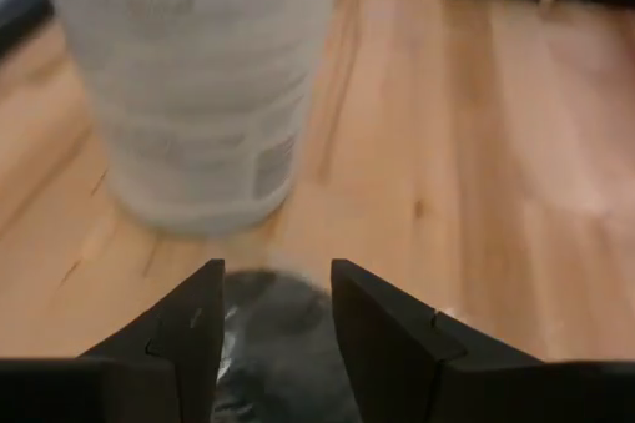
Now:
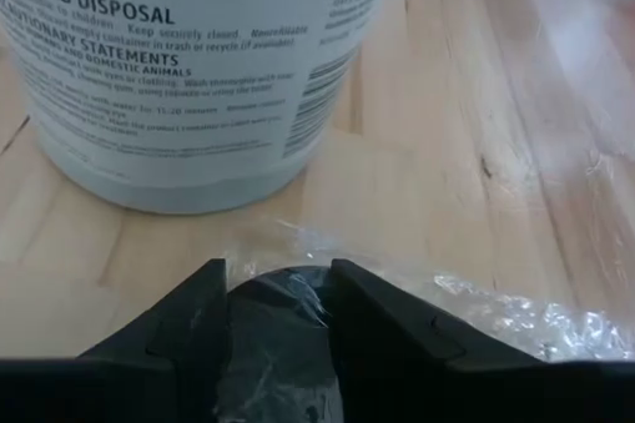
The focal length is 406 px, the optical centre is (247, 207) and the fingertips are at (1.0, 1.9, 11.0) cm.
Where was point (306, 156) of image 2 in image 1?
[274, 199]
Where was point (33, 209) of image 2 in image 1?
[105, 230]
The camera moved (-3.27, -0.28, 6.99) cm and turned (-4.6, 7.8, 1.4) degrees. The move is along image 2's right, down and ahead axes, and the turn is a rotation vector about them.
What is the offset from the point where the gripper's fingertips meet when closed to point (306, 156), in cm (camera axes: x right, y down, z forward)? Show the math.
In image 1: (274, 199)
Lens distortion: small
With the camera's turn undone = (274, 199) rotated by (4.6, -7.8, -1.4) degrees = (218, 166)
Shift in x = 218 - 306 = -88 px
Pixels from centre = 218 - 247 = -29 px
Depth = (focal length · move right - pixels from centre · move ahead) / shift = (406 · (-3.27) - (-29) · 6.99) / (-88) = (-1327.62 - (-202.71)) / (-88) = -1124.91 / (-88) = 12.8 cm
Right of the camera = (x - centre x) · depth / focal length = (306 - 247) · 12.8 / 406 = 1.9 cm
Down from the camera = (y - centre y) · depth / focal length = (156 - 207) · 12.8 / 406 = -1.6 cm
From the fingertips = (right, down, depth) - fingertips = (1.9, -1.6, 12.8) - (1.0, 1.9, 11.0) = (0.9, -3.5, 1.8) cm
Between the fingers? no
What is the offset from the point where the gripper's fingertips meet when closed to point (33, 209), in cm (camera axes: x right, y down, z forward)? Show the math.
In image 1: (105, 230)
Lens distortion: small
With the camera's turn undone = (105, 230) rotated by (4.6, -7.8, -1.4) degrees = (40, 202)
Shift in x = 40 - 33 = 7 px, too small to triangulate
Estimated depth ≈ 12.1 cm
Right of the camera = (x - centre x) · depth / focal length = (33 - 247) · 12.1 / 406 = -6.4 cm
Down from the camera = (y - centre y) · depth / focal length = (209 - 207) · 12.1 / 406 = 0.1 cm
From the fingertips = (right, down, depth) - fingertips = (-6.4, 0.1, 12.1) - (1.0, 1.9, 11.0) = (-7.4, -1.8, 1.1) cm
Between the fingers? no
